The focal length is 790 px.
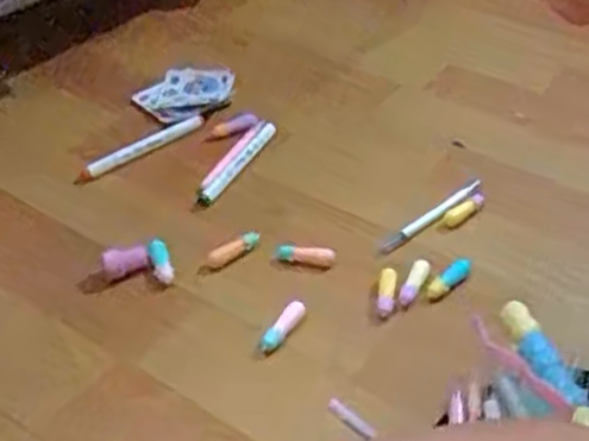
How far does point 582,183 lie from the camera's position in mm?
797

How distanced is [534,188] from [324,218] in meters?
0.223

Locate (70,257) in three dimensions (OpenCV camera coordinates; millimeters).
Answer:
(-202, 33, 763)

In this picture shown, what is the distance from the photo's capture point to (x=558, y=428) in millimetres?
390

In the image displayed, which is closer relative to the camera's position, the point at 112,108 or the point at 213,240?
the point at 213,240

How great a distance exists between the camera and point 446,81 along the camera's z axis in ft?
3.317

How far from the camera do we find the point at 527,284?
0.718 meters

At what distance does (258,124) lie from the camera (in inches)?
34.80

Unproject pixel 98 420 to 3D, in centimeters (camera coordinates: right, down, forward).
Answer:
(-14.5, 14.9, 62.9)

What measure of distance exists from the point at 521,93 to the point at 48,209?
1.803 ft

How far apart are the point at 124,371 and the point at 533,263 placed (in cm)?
38.0

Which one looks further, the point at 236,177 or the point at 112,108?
the point at 112,108

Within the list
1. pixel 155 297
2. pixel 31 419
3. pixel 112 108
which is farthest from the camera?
pixel 112 108

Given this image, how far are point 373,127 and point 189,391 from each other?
37.2cm

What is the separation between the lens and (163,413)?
629 millimetres

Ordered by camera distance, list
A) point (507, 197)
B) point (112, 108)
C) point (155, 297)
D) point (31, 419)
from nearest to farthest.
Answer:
1. point (31, 419)
2. point (155, 297)
3. point (507, 197)
4. point (112, 108)

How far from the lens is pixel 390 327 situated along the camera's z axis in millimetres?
674

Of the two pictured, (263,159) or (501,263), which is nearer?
(501,263)

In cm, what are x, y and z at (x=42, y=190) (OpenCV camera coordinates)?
(-25.2, -3.1, 84.2)

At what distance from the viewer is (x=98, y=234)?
78.4cm

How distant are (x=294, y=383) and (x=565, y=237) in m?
0.321

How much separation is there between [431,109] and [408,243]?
21.0 cm

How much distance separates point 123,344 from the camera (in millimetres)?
678
